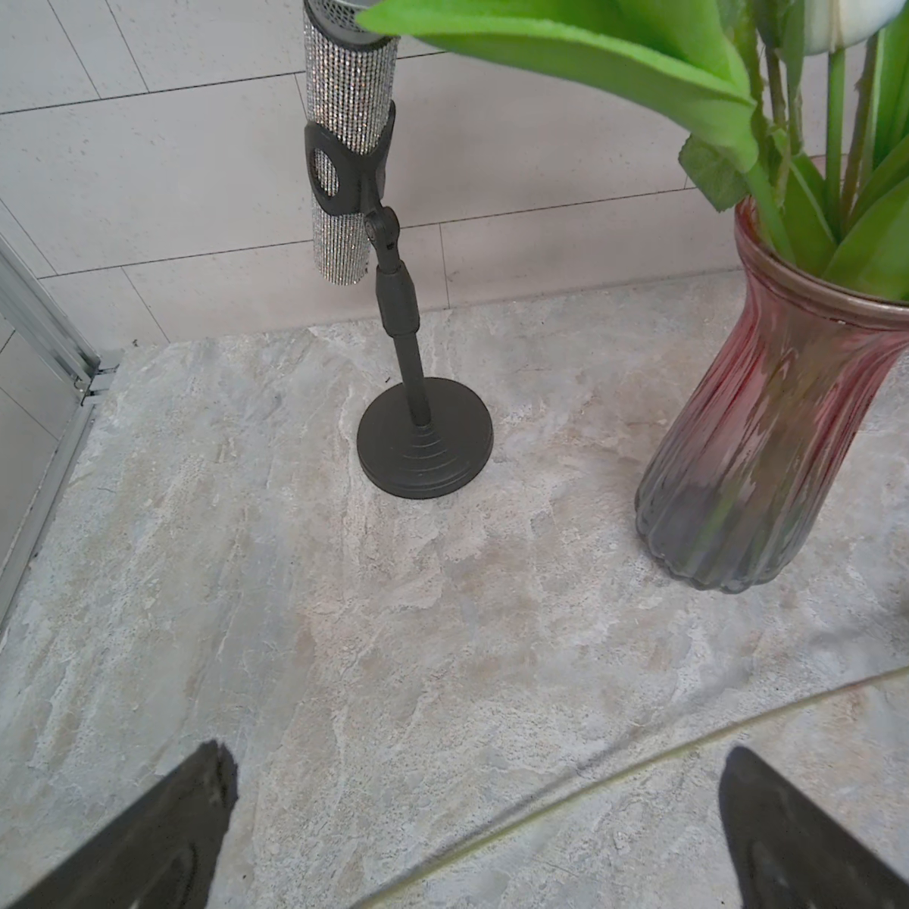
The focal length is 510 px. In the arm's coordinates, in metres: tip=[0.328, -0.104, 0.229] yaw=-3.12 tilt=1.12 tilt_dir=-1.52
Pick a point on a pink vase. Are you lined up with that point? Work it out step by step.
Pink vase: pixel (760, 437)
Going straight down, the gripper lands at: (501, 840)
Offset right in the image ~ 0.135 m
Offset up in the image ~ 0.148 m
Image right, in the arm's axes = (cos(yaw), sin(yaw)) = (cos(-3.12), sin(-3.12)) = (-1.000, -0.022)
Image up, in the arm's axes = (-sin(yaw), cos(yaw)) = (0.022, -1.000)
Move = offset right * image right + offset up * image up = 0.135 * (-1.000, -0.022) + 0.148 * (0.022, -1.000) = (-0.132, -0.151) m
New position = tip + move = (0.328, -0.104) + (-0.132, -0.151) = (0.196, -0.255) m
Length of the move = sqrt((-0.132)**2 + (-0.151)**2) = 0.201 m
Lined up (within 0.02 m)? 0.201 >= 0.02, so no
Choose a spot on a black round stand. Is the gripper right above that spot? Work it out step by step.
Black round stand: pixel (421, 462)
Going straight down, the gripper lands at: (501, 840)
Offset right in the image ~ -0.057 m
Offset up in the image ~ 0.227 m
Image right, in the arm's axes = (cos(yaw), sin(yaw)) = (cos(-3.12), sin(-3.12)) = (-1.000, -0.022)
Image up, in the arm's axes = (-sin(yaw), cos(yaw)) = (0.022, -1.000)
Move = offset right * image right + offset up * image up = -0.057 * (-1.000, -0.022) + 0.227 * (0.022, -1.000) = (0.062, -0.226) m
New position = tip + move = (0.328, -0.104) + (0.062, -0.226) = (0.390, -0.330) m
Length of the move = sqrt(0.062**2 + (-0.226)**2) = 0.234 m
Lined up (within 0.02 m)? 0.234 >= 0.02, so no
